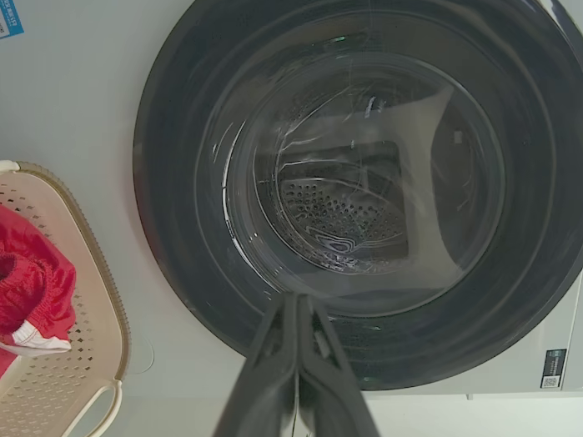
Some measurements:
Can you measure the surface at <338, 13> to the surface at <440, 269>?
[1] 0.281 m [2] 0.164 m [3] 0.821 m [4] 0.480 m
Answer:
1
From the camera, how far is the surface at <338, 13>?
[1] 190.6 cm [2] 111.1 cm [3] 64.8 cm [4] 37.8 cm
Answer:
4
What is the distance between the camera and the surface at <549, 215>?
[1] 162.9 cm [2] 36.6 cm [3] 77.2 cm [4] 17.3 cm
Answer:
2
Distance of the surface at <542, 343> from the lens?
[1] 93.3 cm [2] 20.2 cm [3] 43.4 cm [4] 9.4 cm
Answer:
3
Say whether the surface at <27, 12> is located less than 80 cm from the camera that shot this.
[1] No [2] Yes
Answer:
2
